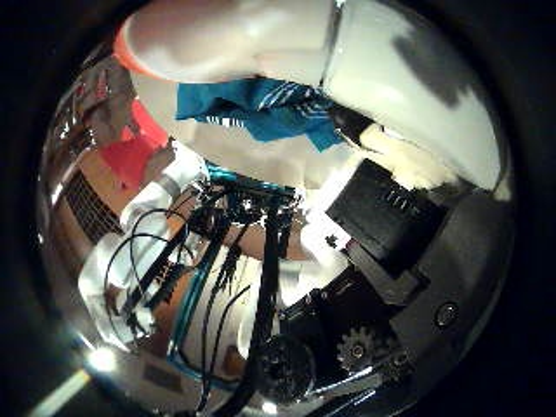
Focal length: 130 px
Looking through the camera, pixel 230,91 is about 0.099 metres away.
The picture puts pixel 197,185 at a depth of 0.465 metres.
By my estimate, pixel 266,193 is 0.486 metres from the camera.
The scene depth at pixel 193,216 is 0.312 metres.
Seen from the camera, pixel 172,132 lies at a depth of 0.265 metres.
